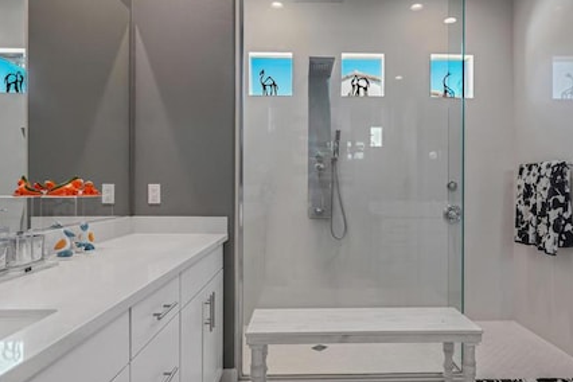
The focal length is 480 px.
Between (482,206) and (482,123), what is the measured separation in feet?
2.24

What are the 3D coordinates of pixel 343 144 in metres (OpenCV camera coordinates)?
(0.37, -0.30, 3.02)

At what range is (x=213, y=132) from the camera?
268cm

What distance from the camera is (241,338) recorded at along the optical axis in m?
2.77

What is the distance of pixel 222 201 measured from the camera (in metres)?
2.69

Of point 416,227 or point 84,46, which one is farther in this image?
point 416,227

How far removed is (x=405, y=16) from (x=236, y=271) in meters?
1.89

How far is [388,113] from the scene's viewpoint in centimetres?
299

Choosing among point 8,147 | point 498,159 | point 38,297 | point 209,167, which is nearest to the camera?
point 38,297

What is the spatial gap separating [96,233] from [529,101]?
3125mm

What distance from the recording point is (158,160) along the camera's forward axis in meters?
2.69

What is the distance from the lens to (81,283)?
1360 mm

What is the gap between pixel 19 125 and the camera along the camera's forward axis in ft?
5.62

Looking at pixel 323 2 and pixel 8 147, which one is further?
pixel 323 2

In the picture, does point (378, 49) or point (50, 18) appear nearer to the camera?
point (50, 18)

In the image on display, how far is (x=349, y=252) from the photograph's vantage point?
3.07 m

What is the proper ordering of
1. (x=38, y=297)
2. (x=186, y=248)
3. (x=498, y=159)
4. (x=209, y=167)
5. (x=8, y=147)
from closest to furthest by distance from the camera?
(x=38, y=297) < (x=8, y=147) < (x=186, y=248) < (x=209, y=167) < (x=498, y=159)

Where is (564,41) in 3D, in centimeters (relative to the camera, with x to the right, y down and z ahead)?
(187, -101, 302)

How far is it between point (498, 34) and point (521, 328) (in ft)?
7.71

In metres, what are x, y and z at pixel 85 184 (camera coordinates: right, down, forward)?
(-0.88, -0.03, 2.16)

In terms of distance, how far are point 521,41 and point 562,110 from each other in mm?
829

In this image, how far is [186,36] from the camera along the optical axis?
105 inches

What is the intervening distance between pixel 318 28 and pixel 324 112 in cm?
54
